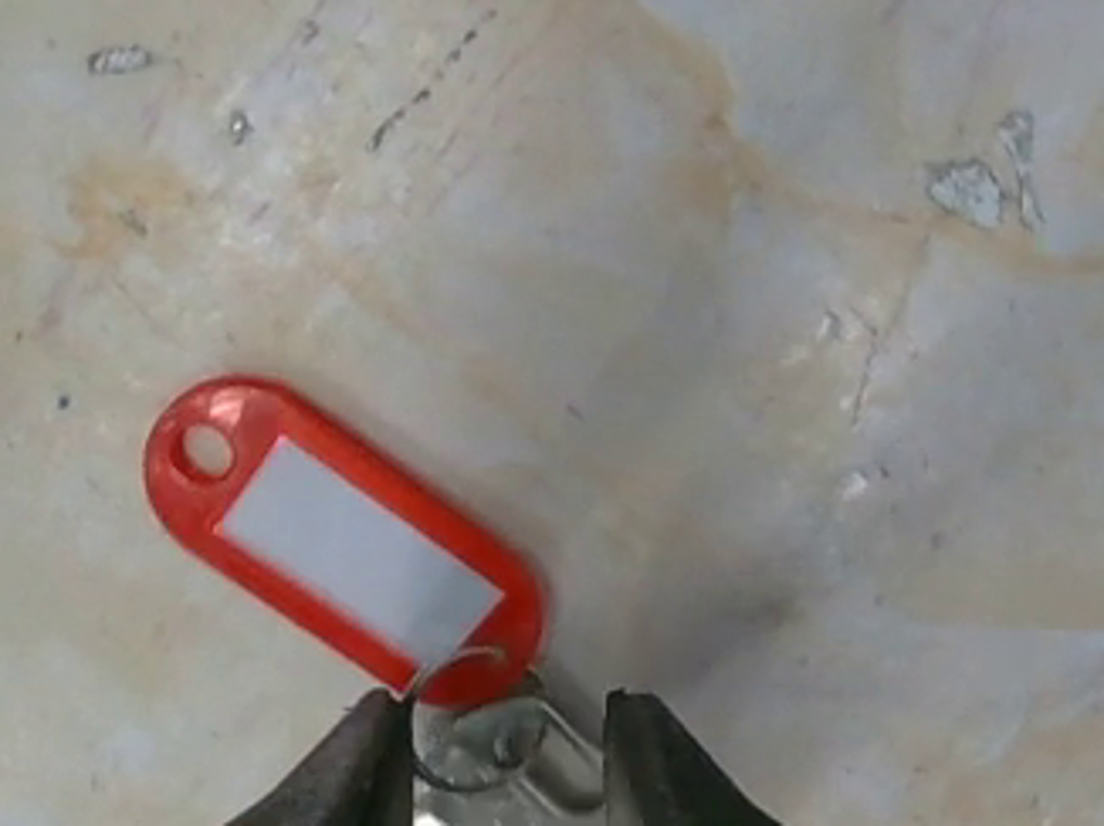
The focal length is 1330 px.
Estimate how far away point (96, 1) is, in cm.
12.9
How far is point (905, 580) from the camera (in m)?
0.149
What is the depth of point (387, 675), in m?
0.154
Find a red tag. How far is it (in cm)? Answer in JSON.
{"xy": [289, 502], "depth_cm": 14.7}
